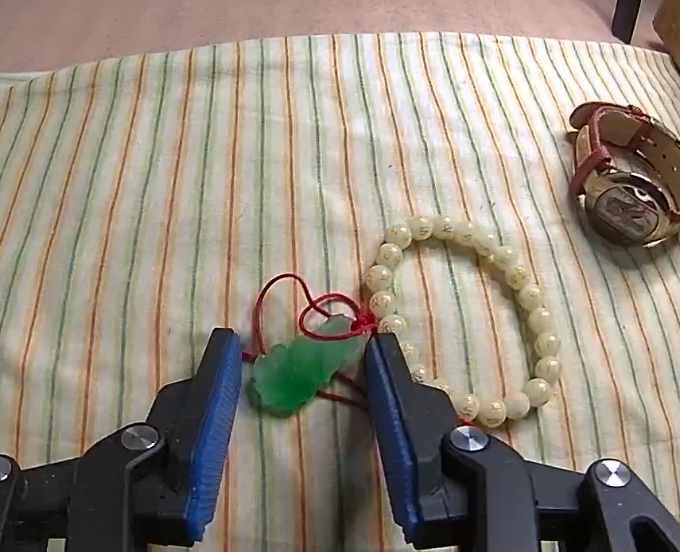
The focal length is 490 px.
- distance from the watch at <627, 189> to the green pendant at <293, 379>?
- 120 mm.
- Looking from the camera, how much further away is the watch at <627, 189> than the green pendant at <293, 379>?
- 23 mm.
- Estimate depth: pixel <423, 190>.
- 151 mm.
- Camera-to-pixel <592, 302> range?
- 140 mm.
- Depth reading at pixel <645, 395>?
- 126 mm.
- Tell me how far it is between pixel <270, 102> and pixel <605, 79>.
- 159 mm.
